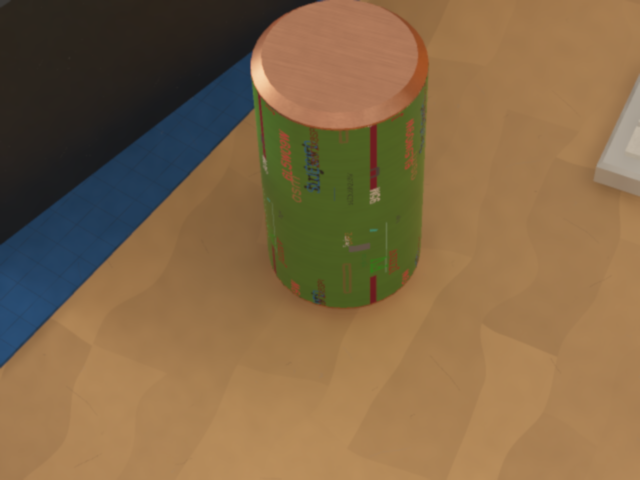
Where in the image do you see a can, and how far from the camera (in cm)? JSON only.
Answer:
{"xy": [342, 150], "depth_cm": 52.9}

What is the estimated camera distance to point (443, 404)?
585 millimetres

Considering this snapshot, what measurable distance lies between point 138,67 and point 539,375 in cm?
22.1

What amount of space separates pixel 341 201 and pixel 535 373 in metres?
0.113

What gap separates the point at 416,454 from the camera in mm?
572

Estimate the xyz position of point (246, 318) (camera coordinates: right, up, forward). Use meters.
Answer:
(-0.031, -0.033, 0.613)

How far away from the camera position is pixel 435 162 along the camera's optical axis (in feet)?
2.173

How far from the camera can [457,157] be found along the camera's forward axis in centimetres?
66.4

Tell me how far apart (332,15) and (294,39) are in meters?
0.019

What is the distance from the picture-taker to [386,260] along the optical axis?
59.1 centimetres

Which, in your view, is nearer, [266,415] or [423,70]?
[423,70]

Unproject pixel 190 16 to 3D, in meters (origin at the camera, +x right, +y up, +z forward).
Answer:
(-0.058, 0.100, 0.652)

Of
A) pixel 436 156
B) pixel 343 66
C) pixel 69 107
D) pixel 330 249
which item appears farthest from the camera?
pixel 436 156

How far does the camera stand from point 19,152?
613mm

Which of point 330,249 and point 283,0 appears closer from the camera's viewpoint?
point 330,249

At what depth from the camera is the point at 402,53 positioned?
0.535 m

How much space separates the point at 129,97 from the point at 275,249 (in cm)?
10.6

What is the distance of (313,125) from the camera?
520mm
